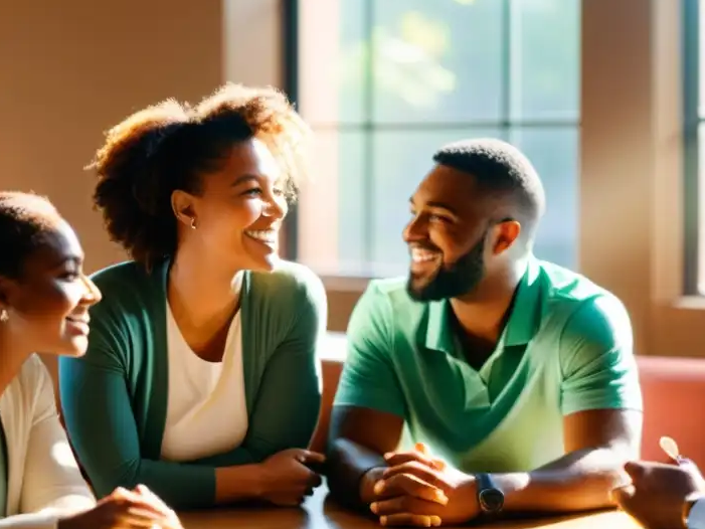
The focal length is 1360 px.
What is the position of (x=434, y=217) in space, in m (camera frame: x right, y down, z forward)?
(0.16, -0.09, 2.66)

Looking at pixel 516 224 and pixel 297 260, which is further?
pixel 297 260

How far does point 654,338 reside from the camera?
3.74 m

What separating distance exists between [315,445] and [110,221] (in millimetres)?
842

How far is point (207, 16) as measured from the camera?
14.4 feet

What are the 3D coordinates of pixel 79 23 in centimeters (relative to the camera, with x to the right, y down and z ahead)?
(-93, -82, 466)

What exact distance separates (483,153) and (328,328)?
1750 millimetres

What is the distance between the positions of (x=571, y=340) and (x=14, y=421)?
102cm

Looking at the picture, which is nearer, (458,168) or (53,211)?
(53,211)

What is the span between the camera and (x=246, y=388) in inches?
103

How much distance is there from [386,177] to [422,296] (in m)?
1.84

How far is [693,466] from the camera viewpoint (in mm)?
2226

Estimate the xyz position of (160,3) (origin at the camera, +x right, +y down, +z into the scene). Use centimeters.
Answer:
(-63, -86, 449)

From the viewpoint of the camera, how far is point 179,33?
445 centimetres

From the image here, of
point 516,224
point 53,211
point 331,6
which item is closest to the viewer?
point 53,211

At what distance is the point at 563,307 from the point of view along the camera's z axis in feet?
8.49

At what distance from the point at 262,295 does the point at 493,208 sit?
19.0 inches

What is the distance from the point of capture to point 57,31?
4714 mm

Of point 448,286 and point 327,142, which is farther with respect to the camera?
point 327,142

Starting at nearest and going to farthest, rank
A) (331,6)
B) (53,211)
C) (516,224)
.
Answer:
(53,211)
(516,224)
(331,6)

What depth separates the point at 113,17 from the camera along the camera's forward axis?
4588mm

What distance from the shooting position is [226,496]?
2472mm

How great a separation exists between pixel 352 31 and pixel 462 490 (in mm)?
2501
